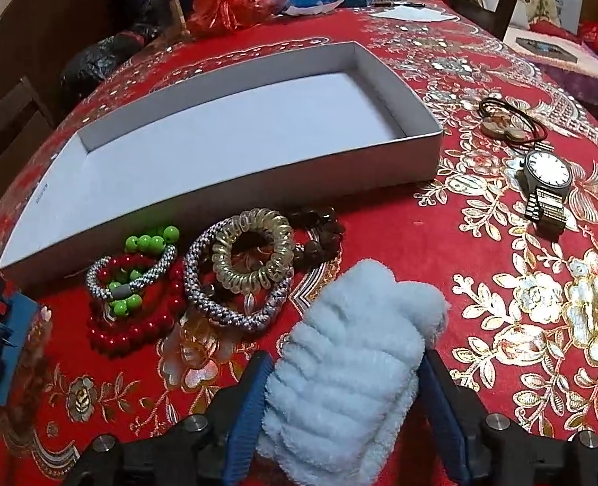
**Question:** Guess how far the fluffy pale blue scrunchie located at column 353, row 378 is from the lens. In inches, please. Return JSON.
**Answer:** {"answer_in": 3.5}

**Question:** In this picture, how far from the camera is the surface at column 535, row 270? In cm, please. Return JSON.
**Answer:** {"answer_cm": 13.3}

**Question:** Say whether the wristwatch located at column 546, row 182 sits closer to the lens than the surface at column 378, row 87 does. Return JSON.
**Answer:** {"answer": true}

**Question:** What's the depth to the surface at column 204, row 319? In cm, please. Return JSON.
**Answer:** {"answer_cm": 15.3}

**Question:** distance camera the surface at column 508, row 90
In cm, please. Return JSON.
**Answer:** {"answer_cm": 25.9}

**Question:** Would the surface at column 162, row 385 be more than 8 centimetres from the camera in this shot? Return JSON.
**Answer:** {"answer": true}

